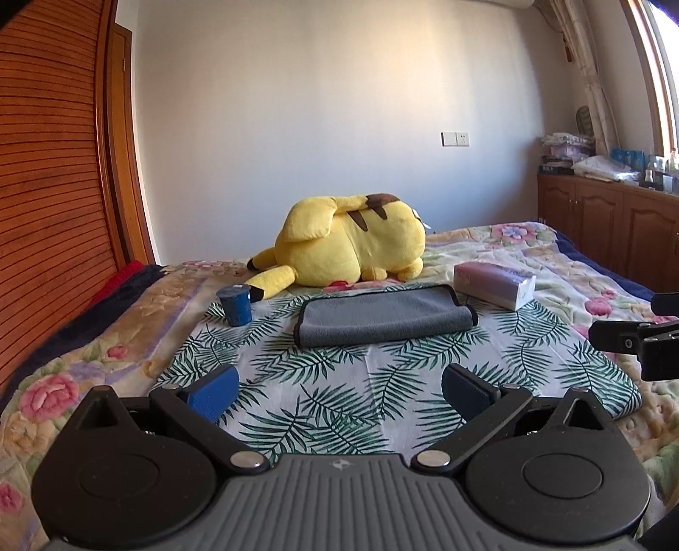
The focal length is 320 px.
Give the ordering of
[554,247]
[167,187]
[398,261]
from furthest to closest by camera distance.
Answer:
[167,187] > [554,247] > [398,261]

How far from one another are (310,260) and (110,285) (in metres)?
0.567

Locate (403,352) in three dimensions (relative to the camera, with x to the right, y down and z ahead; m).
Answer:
(0.085, 0.083, 0.429)

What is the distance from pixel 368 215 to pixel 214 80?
142.9 centimetres

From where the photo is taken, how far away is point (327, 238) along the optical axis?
71.6cm

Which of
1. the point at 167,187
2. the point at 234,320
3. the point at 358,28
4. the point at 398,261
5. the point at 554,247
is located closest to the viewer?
the point at 234,320

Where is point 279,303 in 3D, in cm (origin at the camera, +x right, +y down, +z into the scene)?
(-13.0, 2.0, 63.7)

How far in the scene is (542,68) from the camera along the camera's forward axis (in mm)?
1312

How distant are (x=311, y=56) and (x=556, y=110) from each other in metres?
1.542

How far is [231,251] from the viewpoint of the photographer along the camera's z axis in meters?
1.768

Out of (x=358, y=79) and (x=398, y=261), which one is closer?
(x=398, y=261)

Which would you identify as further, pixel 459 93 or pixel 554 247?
pixel 459 93

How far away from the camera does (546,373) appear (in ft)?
1.099

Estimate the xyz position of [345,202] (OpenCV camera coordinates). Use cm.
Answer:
(0.5, -22.0, 74.0)

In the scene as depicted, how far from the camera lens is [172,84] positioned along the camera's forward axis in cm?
134.8

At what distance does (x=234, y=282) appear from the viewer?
0.826m

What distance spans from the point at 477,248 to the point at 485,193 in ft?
3.128

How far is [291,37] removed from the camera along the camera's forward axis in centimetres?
130.1

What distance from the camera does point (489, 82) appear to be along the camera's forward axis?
1395mm

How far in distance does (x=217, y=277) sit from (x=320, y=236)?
1.156ft

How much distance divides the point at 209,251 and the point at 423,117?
1451mm

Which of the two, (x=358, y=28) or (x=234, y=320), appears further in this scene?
(x=358, y=28)

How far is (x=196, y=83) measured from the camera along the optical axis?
53.84 inches
